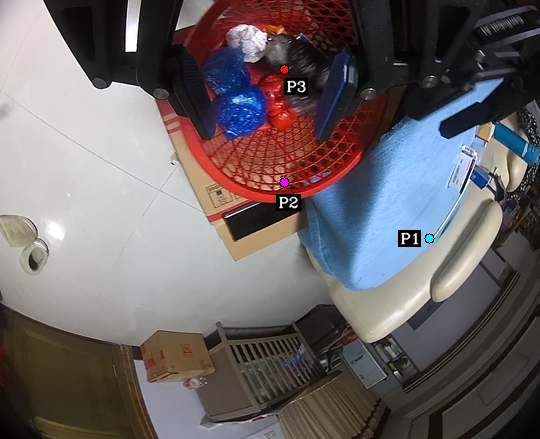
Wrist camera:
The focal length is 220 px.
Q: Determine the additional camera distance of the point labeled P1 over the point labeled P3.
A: Approximately 45.2 centimetres.
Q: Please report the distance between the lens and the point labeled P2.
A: Approximately 26.6 centimetres.
